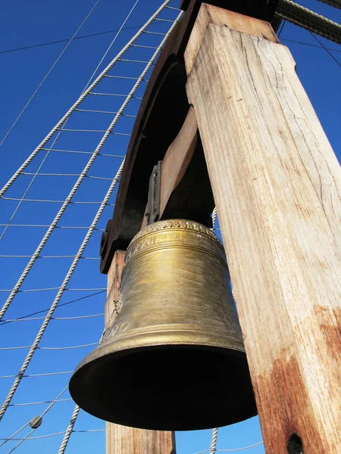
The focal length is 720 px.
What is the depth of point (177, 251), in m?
1.51
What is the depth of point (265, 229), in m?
1.09
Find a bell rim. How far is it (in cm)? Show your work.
Position in the image: (122, 353)
Endpoints: (70, 379), (255, 406)
Size in pixels = √((255 − 70)² + (406 − 379)²) = 187 px
Real size ≈ 36.1 cm
Distance = focal length × real size / size in pixels = 720 × 36.1 / 187 = 139.0 cm
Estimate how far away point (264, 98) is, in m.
1.23
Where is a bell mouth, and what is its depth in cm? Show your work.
Position in the image: (166, 387)
Endpoints: (69, 387), (252, 390)
Size in pixels = √((252 − 69)² + (390 − 387)²) = 183 px
Real size ≈ 38.2 cm
Distance = focal length × real size / size in pixels = 720 × 38.2 / 183 = 150.3 cm
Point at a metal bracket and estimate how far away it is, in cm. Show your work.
Position in the image: (154, 195)
Endpoints: (151, 223), (158, 161)
Size in pixels = √((158 − 151)² + (223 − 161)²) = 62 px
Real size ≈ 15.3 cm
Distance = focal length × real size / size in pixels = 720 × 15.3 / 62 = 177.7 cm
